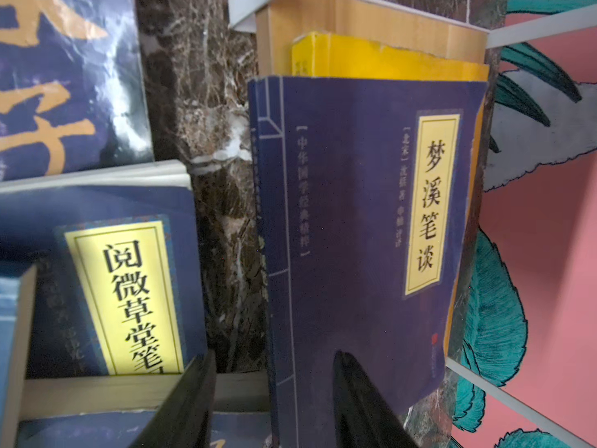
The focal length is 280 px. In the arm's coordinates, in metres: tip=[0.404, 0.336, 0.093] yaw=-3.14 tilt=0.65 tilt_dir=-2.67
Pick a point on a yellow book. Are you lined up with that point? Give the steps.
Yellow book: at (384, 59)
Where the gripper would land if lowered straight down: (247, 346)
Gap right in the image ≈ 0.074 m
Gap up in the image ≈ 0.108 m
Image right, in the arm's axes = (cos(yaw), sin(yaw)) = (cos(-3.14), sin(-3.14)) = (-1.000, -0.002)
Image up, in the arm's axes = (-sin(yaw), cos(yaw)) = (0.002, -1.000)
Move = gap right × image right + gap up × image up = 0.074 × (-1.000, -0.002) + 0.108 × (0.002, -1.000) = (-0.074, -0.108) m
Target = tip + move = (0.404, 0.336) + (-0.074, -0.108) = (0.330, 0.228) m
Length of the move = √((-0.074)² + (-0.108)²) = 0.131 m
Lined up (within 0.02 m)? 0.131 ≥ 0.02, so no
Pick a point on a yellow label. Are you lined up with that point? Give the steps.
Yellow label: at (432, 207)
Where the gripper would land if lowered straight down: (247, 346)
Gap right in the image ≈ 0.116 m
Gap up in the image ≈ 0.040 m
Image right, in the arm's axes = (cos(yaw), sin(yaw)) = (cos(-3.14), sin(-3.14)) = (-1.000, -0.002)
Image up, in the arm's axes = (-sin(yaw), cos(yaw)) = (0.002, -1.000)
Move = gap right × image right + gap up × image up = 0.116 × (-1.000, -0.002) + 0.040 × (0.002, -1.000) = (-0.116, -0.040) m
Target = tip + move = (0.404, 0.336) + (-0.116, -0.040) = (0.288, 0.296) m
Length of the move = √((-0.116)² + (-0.040)²) = 0.123 m
Lined up (within 0.02 m)? 0.123 ≥ 0.02, so no
